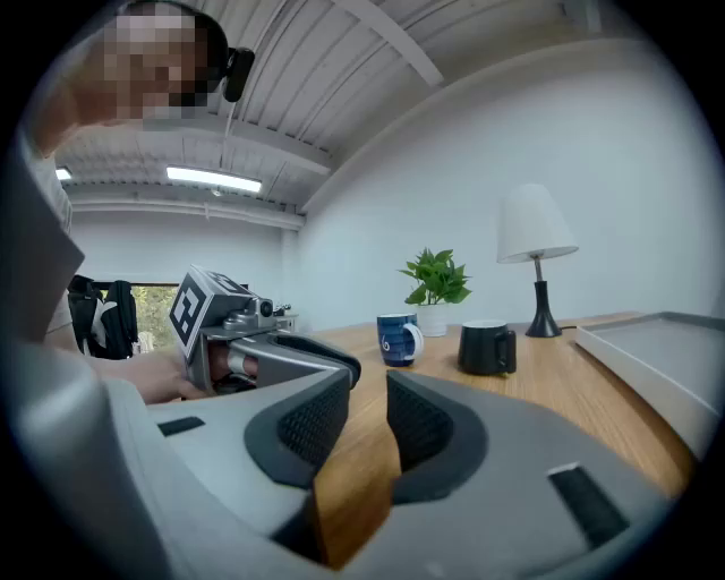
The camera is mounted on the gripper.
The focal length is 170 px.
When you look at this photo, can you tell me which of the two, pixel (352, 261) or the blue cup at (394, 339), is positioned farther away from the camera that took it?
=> pixel (352, 261)
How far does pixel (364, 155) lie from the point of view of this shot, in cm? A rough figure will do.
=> 178 cm
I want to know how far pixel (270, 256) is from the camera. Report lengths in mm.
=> 3053 mm
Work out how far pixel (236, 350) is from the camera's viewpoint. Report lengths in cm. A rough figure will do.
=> 10 cm
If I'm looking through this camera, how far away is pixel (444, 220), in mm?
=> 1153 mm
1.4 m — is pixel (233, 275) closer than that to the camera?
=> no
